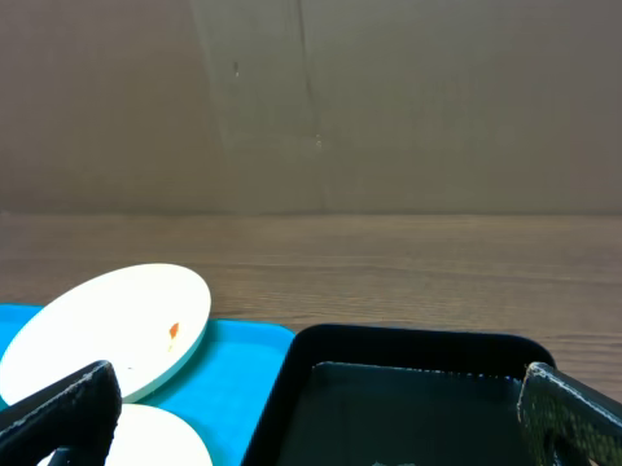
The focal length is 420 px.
If only the left half of the picture were kept, would the part of the glossy black tray at column 411, row 343 be cropped out?
Yes
Does hugging the right side of the frame give more or less clearance from the glossy black tray at column 411, row 343 than hugging the left side?
Less
